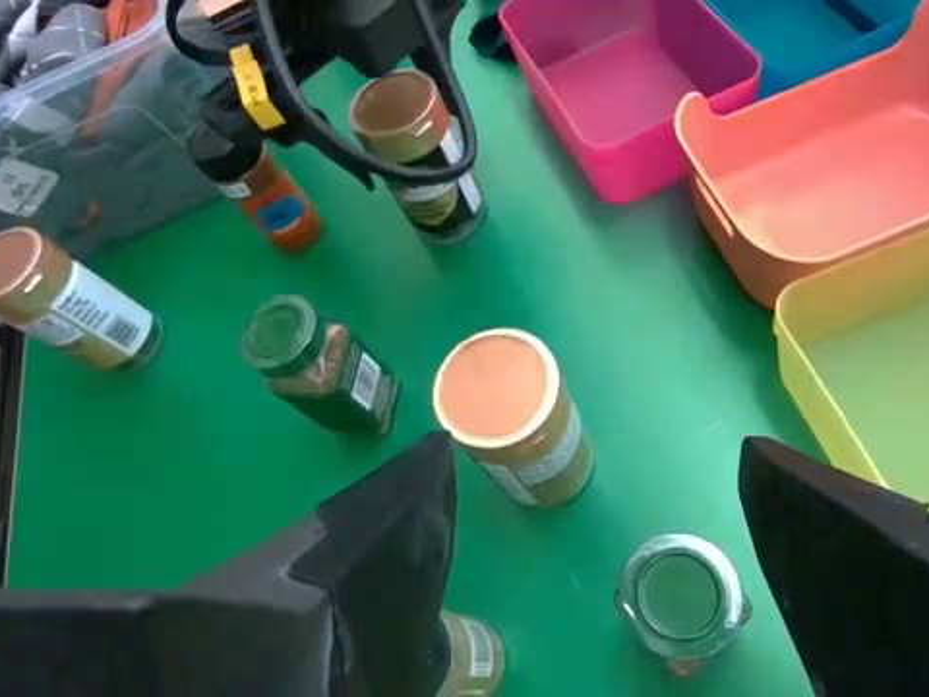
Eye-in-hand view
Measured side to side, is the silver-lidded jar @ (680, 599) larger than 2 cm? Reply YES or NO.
YES.
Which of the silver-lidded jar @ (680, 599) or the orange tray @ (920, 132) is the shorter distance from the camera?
The silver-lidded jar, I think.
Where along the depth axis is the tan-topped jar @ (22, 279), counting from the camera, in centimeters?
The tan-topped jar @ (22, 279) sits about 38.7 cm away.
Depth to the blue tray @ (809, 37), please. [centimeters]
It's 48.7 cm away.
